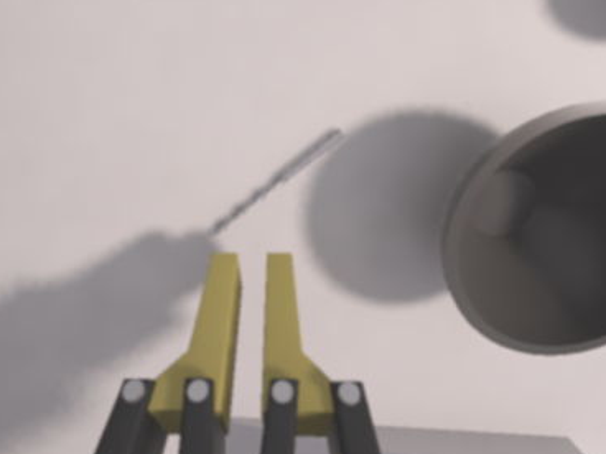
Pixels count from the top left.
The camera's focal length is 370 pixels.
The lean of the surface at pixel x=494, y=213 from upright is 90°.
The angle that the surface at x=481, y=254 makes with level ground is 49°.
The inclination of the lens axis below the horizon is 68°.
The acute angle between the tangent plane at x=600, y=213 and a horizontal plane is 53°.
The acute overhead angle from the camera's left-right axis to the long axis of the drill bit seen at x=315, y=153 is 38°.
